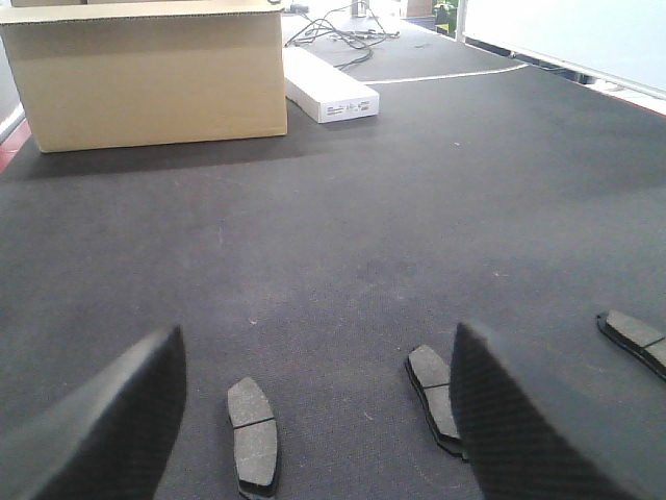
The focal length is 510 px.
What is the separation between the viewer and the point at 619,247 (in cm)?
62.6

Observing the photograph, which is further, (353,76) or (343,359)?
(353,76)

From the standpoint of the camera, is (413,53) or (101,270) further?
(413,53)

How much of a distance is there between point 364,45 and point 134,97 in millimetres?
1094

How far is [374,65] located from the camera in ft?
5.073

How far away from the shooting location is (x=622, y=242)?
636 mm

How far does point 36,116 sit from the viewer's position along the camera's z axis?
35.66 inches

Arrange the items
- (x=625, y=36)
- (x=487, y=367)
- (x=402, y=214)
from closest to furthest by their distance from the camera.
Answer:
(x=487, y=367), (x=402, y=214), (x=625, y=36)

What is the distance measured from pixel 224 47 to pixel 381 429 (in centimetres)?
72.1

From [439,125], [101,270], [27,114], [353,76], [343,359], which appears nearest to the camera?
[343,359]

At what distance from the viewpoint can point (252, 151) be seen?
0.942 metres

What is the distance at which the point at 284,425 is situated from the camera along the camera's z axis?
1.348ft

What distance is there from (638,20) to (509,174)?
0.627 meters

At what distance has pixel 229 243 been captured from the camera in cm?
65.9

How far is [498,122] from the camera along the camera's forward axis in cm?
105.1

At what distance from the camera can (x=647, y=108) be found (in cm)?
108.7

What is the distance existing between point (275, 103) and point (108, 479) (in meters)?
0.934

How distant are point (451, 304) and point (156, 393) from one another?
46.8 centimetres

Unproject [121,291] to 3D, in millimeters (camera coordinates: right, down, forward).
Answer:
(-221, 71, 575)

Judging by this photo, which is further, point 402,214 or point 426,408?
point 402,214

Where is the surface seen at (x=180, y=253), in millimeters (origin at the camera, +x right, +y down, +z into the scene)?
(-173, 32, 639)

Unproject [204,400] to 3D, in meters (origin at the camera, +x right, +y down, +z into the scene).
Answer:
(-0.097, 0.146, 0.435)

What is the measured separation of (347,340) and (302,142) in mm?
560
